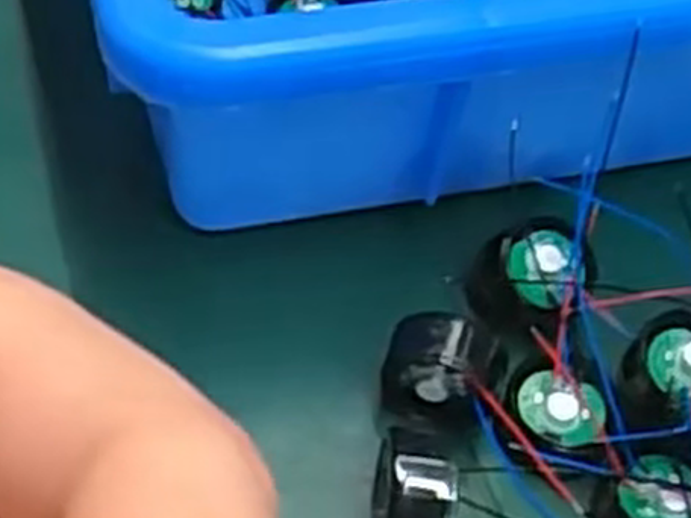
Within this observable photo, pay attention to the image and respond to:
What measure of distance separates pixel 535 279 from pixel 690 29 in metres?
0.054

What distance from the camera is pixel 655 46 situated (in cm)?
21.8

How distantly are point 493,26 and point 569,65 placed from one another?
0.017 meters

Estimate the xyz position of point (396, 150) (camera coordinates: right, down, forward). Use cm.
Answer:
(1.0, -2.1, 23.2)

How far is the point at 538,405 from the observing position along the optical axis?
8.67 inches

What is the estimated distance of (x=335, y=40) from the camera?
19.7 cm

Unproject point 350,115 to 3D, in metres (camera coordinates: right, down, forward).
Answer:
(0.001, -0.025, 0.214)

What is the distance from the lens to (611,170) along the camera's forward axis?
0.273 m

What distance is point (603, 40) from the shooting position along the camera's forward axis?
8.34 inches

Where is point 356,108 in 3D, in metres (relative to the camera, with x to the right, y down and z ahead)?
(0.002, -0.026, 0.212)

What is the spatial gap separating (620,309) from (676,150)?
0.188 feet

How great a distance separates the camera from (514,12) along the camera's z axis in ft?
0.686

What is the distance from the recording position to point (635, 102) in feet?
0.785

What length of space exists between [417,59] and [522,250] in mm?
49

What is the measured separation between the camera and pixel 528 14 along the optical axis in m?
0.210

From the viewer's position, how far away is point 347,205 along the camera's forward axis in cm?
25.0
